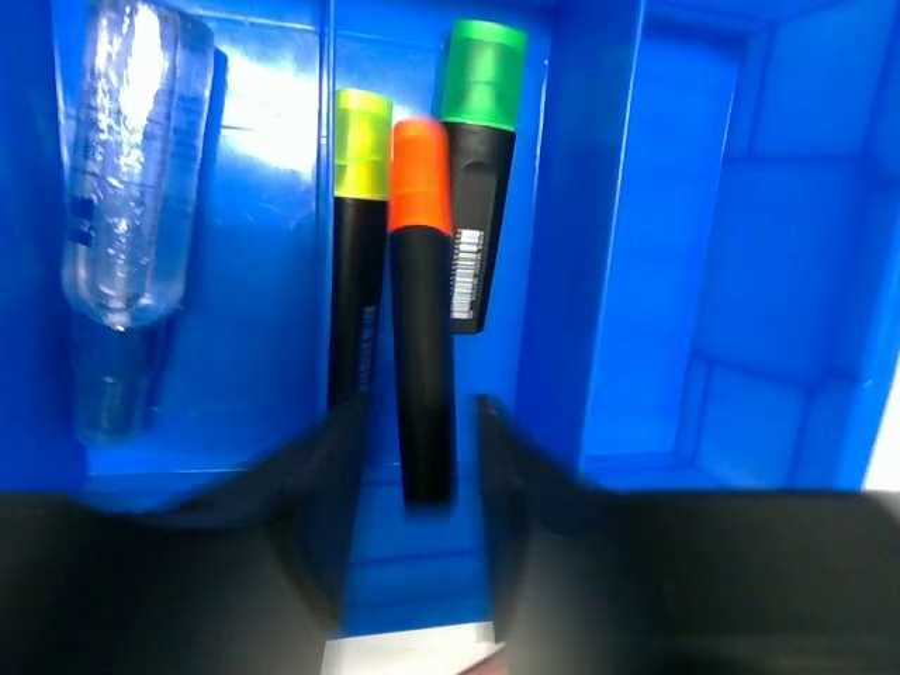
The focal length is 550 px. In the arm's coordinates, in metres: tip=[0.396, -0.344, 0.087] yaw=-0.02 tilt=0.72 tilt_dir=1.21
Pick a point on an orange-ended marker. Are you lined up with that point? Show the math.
Orange-ended marker: at (419, 224)
Where the gripper would land, going straight down: (419, 404)
Error right in the image ≈ -0.001 m
Error up in the image ≈ 0.048 m
Image right, in the arm's axes = (cos(yaw), sin(yaw)) = (cos(-0.02), sin(-0.02)) = (1.000, -0.020)
Image up, in the arm's axes = (-sin(yaw), cos(yaw)) = (0.020, 1.000)
Move = error right × image right + error up × image up = -0.001 × (1.000, -0.020) + 0.048 × (0.020, 1.000) = (0.000, 0.048) m
Goal = tip + move = (0.396, -0.344) + (0.000, 0.048) = (0.396, -0.296) m
Distance to move = √(0.000² + 0.048²) = 0.048 m
Lined up (within 0.02 m)? 0.048 ≥ 0.02, so no
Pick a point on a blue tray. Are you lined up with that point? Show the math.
Blue tray: at (692, 331)
Where the gripper would land, going straight down: (419, 404)
Error right in the image ≈ 0.137 m
Error up in the image ≈ 0.003 m
Image right, in the arm's axes = (cos(yaw), sin(yaw)) = (cos(-0.02), sin(-0.02)) = (1.000, -0.020)
Image up, in the arm's axes = (-sin(yaw), cos(yaw)) = (0.020, 1.000)
Move = error right × image right + error up × image up = 0.137 × (1.000, -0.020) + 0.003 × (0.020, 1.000) = (0.137, 0.000) m
Goal = tip + move = (0.396, -0.344) + (0.137, 0.000) = (0.533, -0.344) m
Distance to move = √(0.137² + 0.000²) = 0.137 m
Lined up (within 0.02 m)? 0.137 ≥ 0.02, so no
